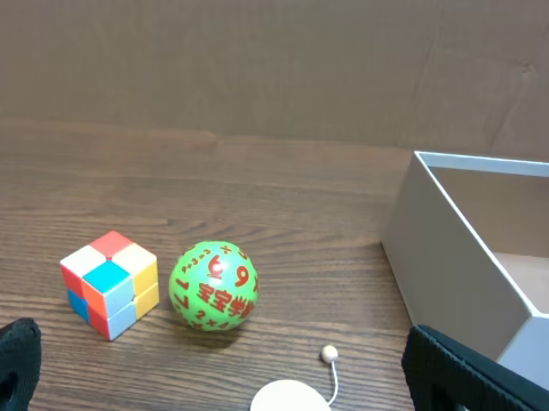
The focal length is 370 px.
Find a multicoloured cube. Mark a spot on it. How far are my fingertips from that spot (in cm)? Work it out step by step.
Where the fingertips would meet: at (221, 338), depth ≈ 9.5 cm
Multicoloured cube: at (111, 268), depth ≈ 26.1 cm
Ahead = object depth − fingertip depth = 26.1 − 9.5 = 16.6 cm
Right of the fingertips ≈ -7.9 cm
Down from the fingertips ≈ 1.0 cm
Distance = √(ahead² + right² + down²) = √(16.6² + (-7.9)² + 1.0²) = 18.4 cm
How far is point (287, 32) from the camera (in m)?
0.51
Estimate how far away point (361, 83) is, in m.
0.54
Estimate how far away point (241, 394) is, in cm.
24.1
